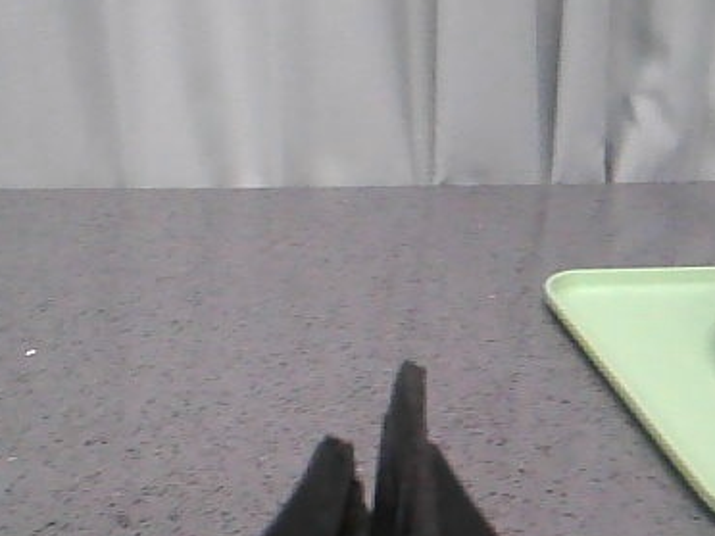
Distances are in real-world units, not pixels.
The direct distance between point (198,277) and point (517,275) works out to 216 millimeters.
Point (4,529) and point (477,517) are 335 millimeters apart.
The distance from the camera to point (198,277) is 623 millimeters.
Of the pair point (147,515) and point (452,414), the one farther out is point (452,414).
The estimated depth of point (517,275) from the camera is 646 millimeters.
